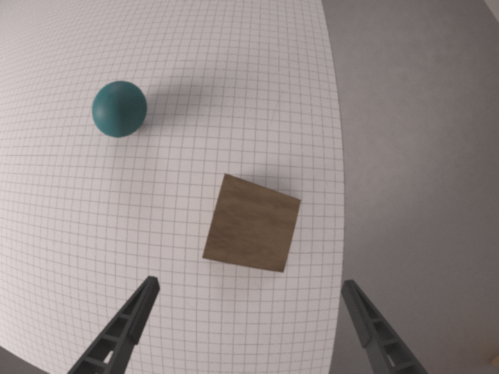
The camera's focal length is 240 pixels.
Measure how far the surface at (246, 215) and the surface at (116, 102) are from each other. around 114 mm
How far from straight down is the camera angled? around 10°
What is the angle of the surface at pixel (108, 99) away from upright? around 81°
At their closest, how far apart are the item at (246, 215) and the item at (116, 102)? around 72 mm
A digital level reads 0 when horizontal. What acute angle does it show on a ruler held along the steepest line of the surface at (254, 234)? around 21°
